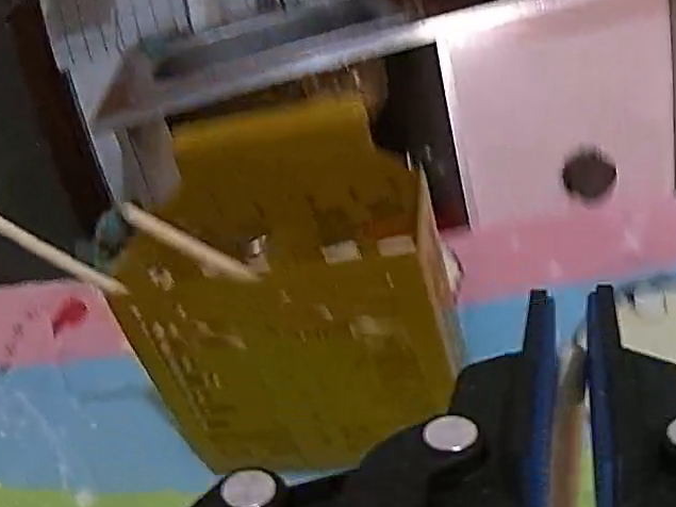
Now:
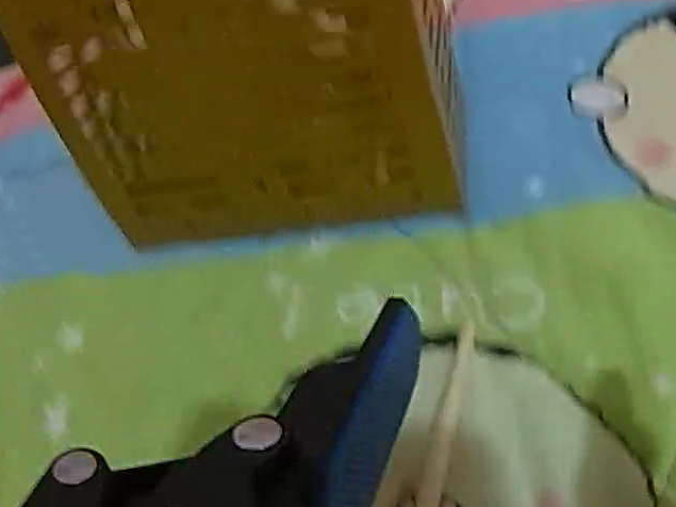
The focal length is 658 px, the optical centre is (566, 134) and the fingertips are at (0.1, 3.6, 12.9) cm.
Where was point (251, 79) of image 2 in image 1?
[321, 370]
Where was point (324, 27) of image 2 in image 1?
[371, 331]
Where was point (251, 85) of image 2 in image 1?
[321, 374]
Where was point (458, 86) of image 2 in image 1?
[463, 350]
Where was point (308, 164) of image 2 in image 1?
[362, 428]
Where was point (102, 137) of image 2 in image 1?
[192, 393]
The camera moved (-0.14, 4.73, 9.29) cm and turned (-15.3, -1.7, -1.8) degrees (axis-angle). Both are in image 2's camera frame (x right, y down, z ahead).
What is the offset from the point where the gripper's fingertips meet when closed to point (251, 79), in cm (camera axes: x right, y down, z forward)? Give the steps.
Same point in image 1: (321, 370)
Lens distortion: noticeable, but triangulation still works here
Without the rotation = (321, 370) rotated by (15.3, 1.7, 1.8) degrees = (352, 177)
Shift in x = 352 − 251 = 101 px
Pixels from centre = 352 − 566 = -214 px
Depth = (focal length × move right − pixels from centre × move ahead) ÷ shift = (658 × (-0.14) − (-214) × 9.29) ÷ 101 = (-92.12 − (-1988.06)) ÷ 101 = 1895.94 ÷ 101 = 18.8 cm
Right of the camera ≈ -9.8 cm
Down from the camera ≈ -1.7 cm
Offset = (right, down, depth) − fingertips = (-9.8, -1.7, 18.8) − (0.1, 3.6, 12.9) = (-9.9, -5.3, 5.9) cm
Between the fingers? no
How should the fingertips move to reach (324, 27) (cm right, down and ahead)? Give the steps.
Same point in image 1: (371, 331)
Lens distortion: too large to triangulate
Depth ≈ 18.6 cm
Right of the camera ≈ -7.3 cm
Down from the camera ≈ -3.2 cm
Offset = (right, down, depth) − fingertips = (-7.3, -3.2, 18.6) − (0.1, 3.6, 12.9) = (-7.4, -6.8, 5.7) cm
Between the fingers? no
